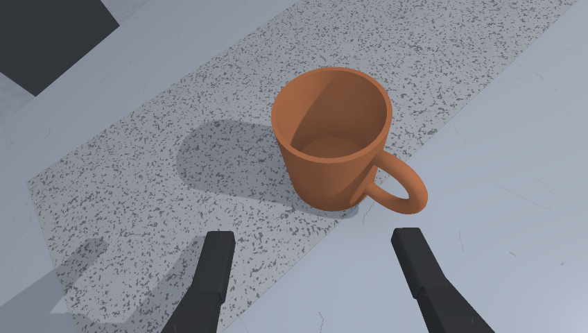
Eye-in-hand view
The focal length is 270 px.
Could you estimate how far the spot at (339, 169) is from the camera? Answer in centimeters.
14.8 centimeters.

How far into the scene is the spot at (32, 280), counting from the camera? Answer in centimeters.
22.1 centimeters.

From the camera's point of view, is the spot at (71, 54) or the spot at (493, 220) farther away?
The spot at (71, 54).

How much larger is the depth of the spot at (116, 7) than that of the spot at (556, 218)? Answer in centimeters.
184.6 centimeters.

Does the mug at (340, 129) sit beyond the 10 centimeters mark from the camera?
Yes.

Not the pixel distance, the real one: how far is the spot at (71, 54) from the spot at (32, 280)? Answer in centimeters.
170.9 centimeters.

Tell me the distance between the camera and the spot at (342, 223). Answer in centimeters.
20.8 centimeters.

